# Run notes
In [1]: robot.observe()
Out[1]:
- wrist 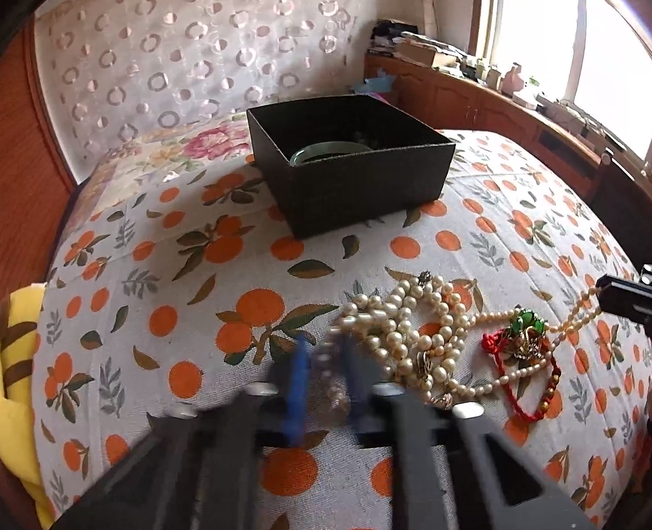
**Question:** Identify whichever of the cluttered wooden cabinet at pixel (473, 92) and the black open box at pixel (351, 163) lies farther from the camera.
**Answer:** The cluttered wooden cabinet.

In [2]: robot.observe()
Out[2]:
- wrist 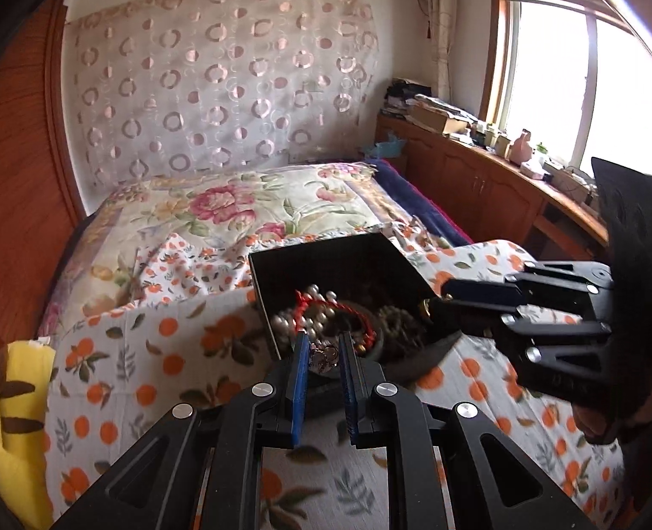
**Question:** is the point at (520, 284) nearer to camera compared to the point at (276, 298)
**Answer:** Yes.

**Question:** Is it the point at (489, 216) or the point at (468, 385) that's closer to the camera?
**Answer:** The point at (468, 385).

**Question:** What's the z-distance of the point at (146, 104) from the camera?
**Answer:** About 48 inches.

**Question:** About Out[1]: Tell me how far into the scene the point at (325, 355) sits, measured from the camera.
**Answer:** About 5 inches.

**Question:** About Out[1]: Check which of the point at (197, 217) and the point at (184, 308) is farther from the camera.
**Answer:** The point at (197, 217).

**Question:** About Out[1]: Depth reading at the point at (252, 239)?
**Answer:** About 7 inches.

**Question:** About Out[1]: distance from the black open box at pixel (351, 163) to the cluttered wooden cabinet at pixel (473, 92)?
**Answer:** About 60 inches.

